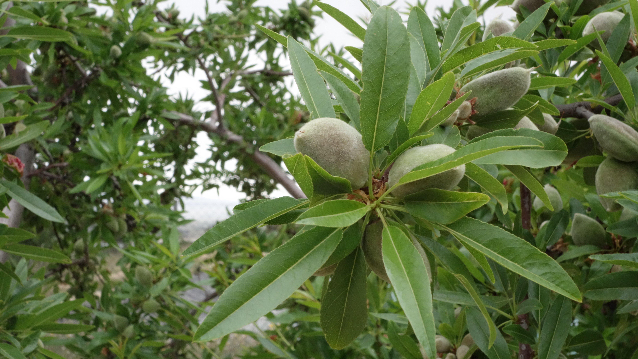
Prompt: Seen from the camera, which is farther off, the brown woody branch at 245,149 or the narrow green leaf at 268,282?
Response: the brown woody branch

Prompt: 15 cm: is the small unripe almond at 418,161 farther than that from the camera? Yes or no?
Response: yes

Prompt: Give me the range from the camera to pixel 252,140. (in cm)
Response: roughly 89.3 cm

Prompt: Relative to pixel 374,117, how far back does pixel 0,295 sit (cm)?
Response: roughly 24.2 cm

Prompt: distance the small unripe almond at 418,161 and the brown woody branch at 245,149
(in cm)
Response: roughly 61.1 cm

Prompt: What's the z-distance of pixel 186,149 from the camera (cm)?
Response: roughly 98.1 cm

